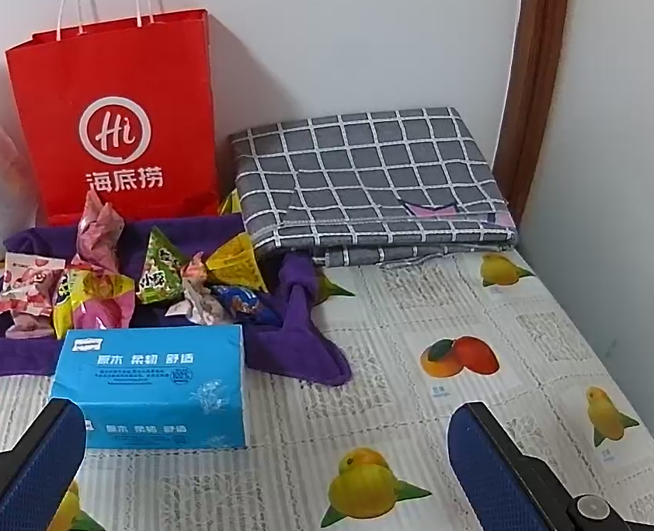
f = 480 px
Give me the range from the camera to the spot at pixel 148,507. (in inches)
12.0

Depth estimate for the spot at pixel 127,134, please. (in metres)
0.491

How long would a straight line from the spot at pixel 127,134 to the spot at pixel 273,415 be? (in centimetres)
34.4

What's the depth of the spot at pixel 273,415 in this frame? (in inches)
15.2

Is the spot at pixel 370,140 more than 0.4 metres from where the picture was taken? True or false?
True.

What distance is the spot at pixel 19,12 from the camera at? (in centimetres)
45.1

